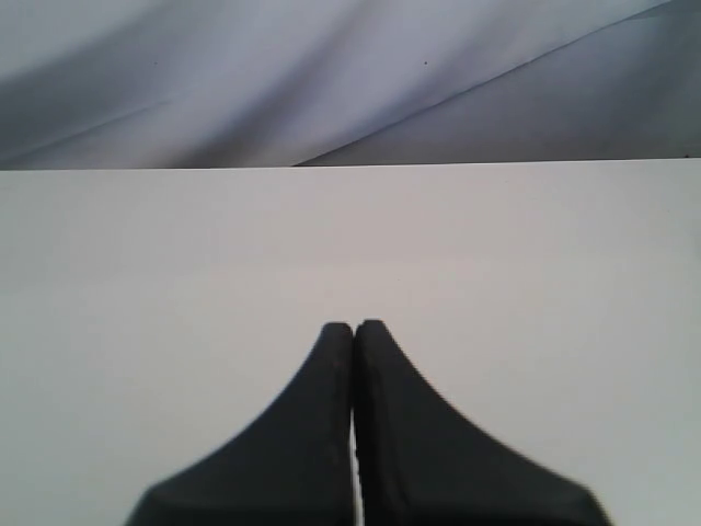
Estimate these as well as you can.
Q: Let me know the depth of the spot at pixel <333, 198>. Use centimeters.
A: 62.4 cm
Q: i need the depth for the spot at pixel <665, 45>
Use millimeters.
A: 961 mm
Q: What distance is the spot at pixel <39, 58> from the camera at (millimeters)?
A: 862 mm
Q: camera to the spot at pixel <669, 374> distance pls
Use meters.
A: 0.384 m
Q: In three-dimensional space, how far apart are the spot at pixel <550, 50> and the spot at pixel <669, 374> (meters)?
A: 0.719 m
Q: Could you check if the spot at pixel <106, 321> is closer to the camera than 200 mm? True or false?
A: false
